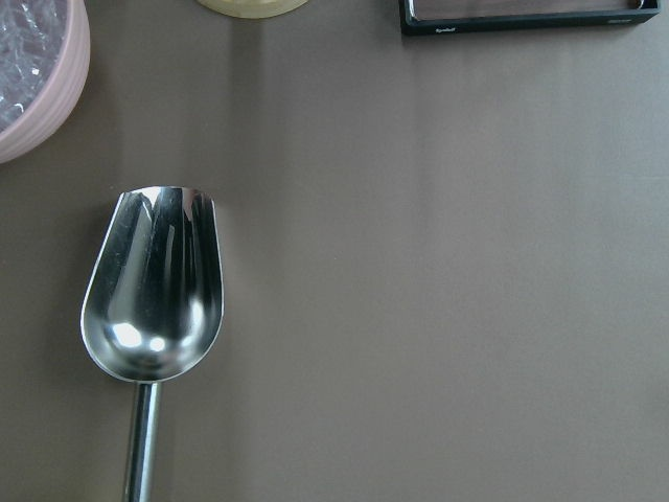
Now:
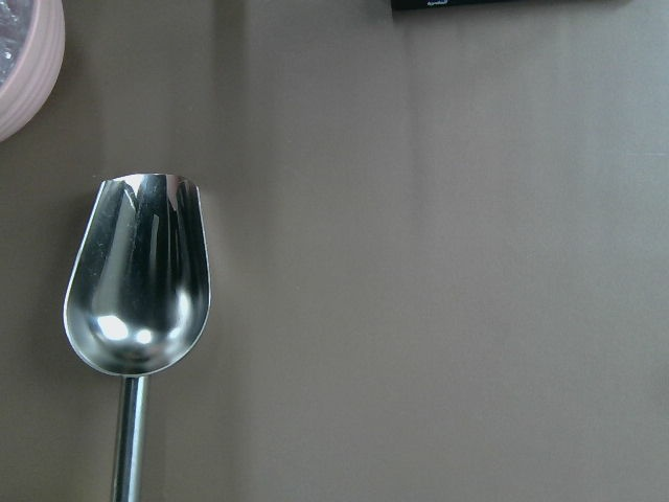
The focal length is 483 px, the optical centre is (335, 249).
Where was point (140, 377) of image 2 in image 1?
[153, 383]
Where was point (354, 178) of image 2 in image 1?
[363, 195]
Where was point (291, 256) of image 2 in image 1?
[300, 269]
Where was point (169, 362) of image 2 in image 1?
[182, 369]
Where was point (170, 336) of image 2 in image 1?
[183, 344]
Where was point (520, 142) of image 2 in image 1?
[522, 164]
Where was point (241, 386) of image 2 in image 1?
[250, 394]
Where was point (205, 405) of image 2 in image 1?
[214, 412]
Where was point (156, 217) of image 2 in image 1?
[171, 227]
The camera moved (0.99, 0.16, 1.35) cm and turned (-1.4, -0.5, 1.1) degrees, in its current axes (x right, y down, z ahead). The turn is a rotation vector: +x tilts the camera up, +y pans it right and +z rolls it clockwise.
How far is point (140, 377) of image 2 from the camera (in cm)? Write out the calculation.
Match in image 1: (153, 383)
Lens distortion: small
With the camera's turn undone = (153, 383) rotated by (1.4, 0.5, -1.1) degrees = (161, 373)
Parallax in x = 161 - 140 = 21 px
Pixels from centre = 161 - 335 = -174 px
Depth = (focal length × move right - pixels from centre × move ahead) / parallax = (483 × 0.99 - (-174) × 1.35) / 21 = (478.17 - (-234.9)) / 21 = 713.07 / 21 = 34.0 cm
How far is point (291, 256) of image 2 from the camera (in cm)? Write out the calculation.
Match in image 1: (300, 269)
Lens distortion: small
With the camera's turn undone = (300, 269) rotated by (1.4, 0.5, -1.1) degrees = (305, 258)
Parallax in x = 305 - 291 = 14 px
Pixels from centre = 305 - 335 = -30 px
Depth = (focal length × move right - pixels from centre × move ahead) / parallax = (483 × 0.99 - (-30) × 1.35) / 14 = (478.17 - (-40.5)) / 14 = 518.67 / 14 = 37.0 cm
